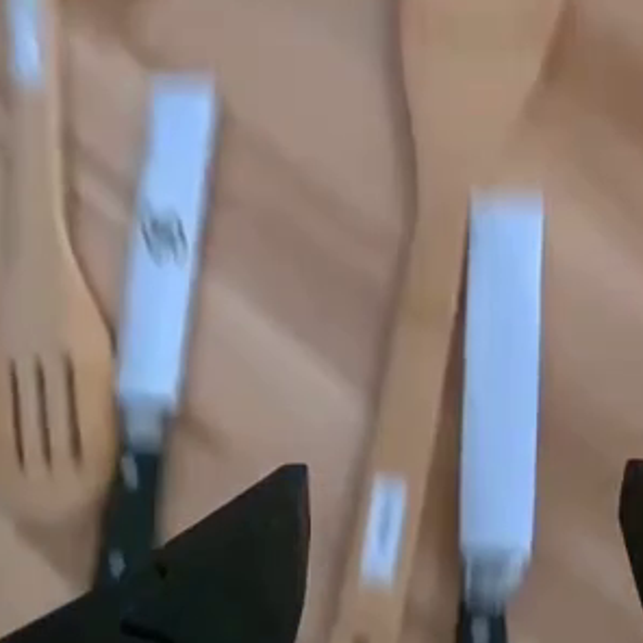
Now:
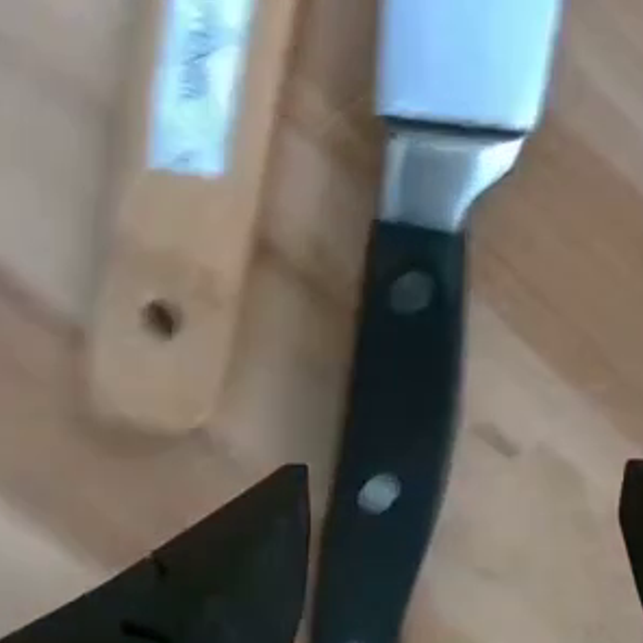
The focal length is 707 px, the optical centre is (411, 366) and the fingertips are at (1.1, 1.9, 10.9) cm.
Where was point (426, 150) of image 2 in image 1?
[482, 560]
